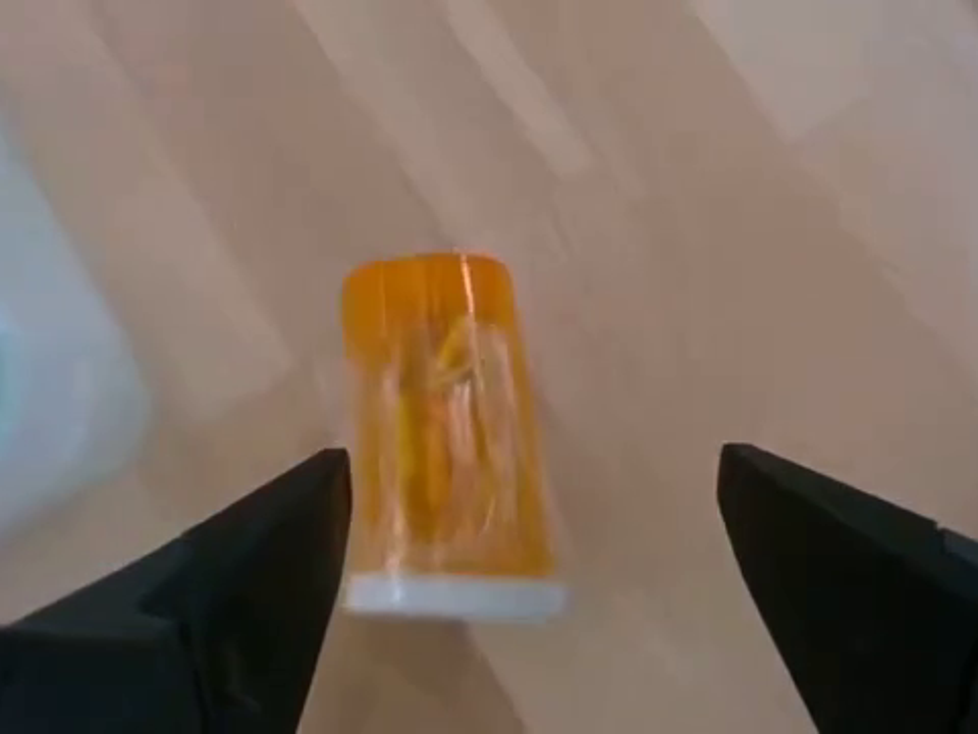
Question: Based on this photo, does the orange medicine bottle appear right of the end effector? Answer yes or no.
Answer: no

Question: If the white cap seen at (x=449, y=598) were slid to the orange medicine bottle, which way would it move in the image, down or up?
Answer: up

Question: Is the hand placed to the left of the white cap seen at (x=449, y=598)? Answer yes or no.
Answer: no

